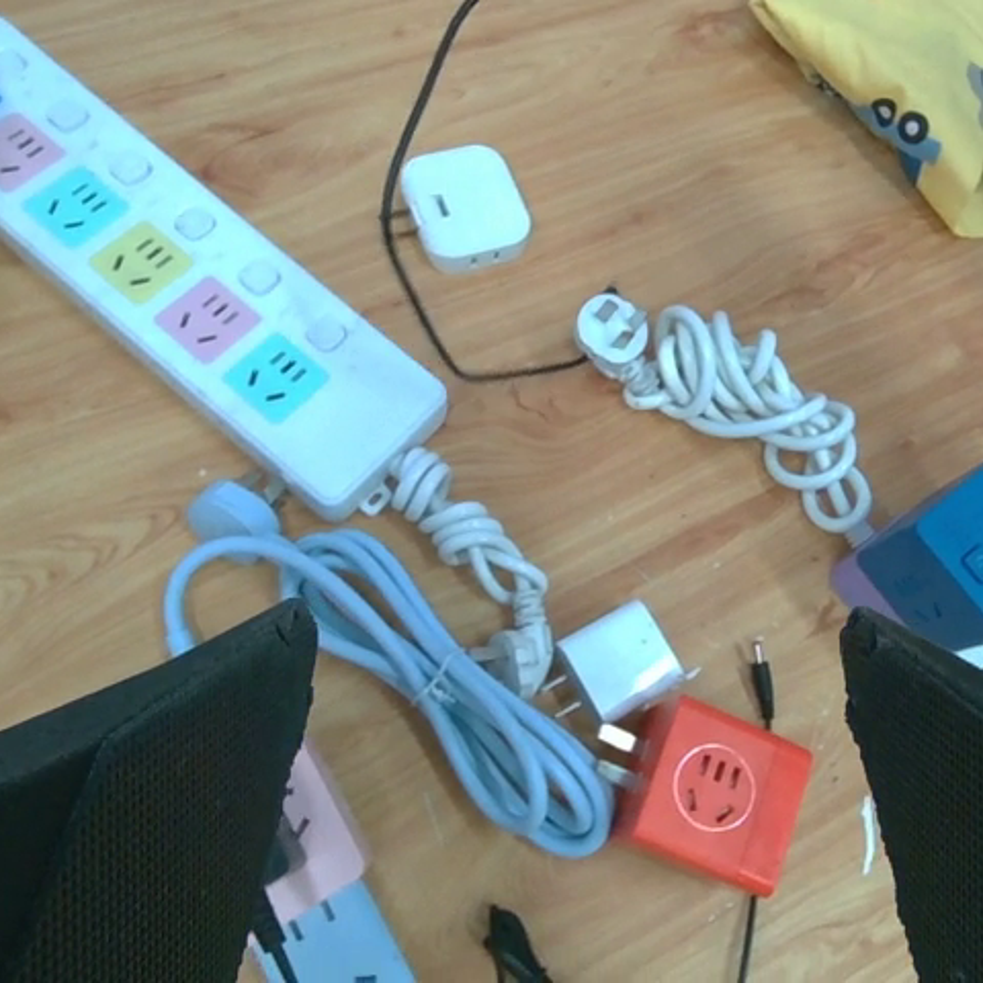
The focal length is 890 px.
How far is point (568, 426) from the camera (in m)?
0.443
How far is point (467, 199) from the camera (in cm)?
45.8
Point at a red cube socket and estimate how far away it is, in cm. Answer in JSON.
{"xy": [717, 789], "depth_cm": 33.6}
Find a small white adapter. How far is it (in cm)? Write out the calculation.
Location: (625, 660)
Edges: (577, 686), (663, 638)
Size in the image = √((663 − 577)² + (686 − 638)²) = 98 px
Real size ≈ 4.3 cm
Depth = focal length × real size / size in the image = 890 × 4.3 / 98 = 39.1 cm
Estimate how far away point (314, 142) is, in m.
0.472
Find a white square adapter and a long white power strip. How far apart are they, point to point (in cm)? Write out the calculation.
White square adapter: at (467, 205), depth ≈ 45.7 cm
Long white power strip: at (164, 267), depth ≈ 39.9 cm
Difference across the image ≈ 13.9 cm
Depth difference = 45.7 − 39.9 = 5.8 cm
Distance = √(difference across the image² + depth difference²) = √(13.9² + 5.8²) = 15.1 cm
